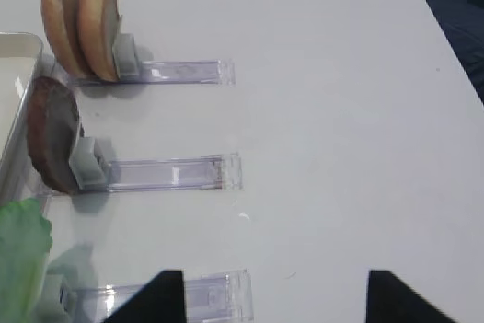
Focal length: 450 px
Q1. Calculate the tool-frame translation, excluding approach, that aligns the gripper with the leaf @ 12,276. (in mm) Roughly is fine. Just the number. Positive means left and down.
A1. +153, +67

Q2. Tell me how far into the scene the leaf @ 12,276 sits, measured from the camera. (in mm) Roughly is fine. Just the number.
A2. 264

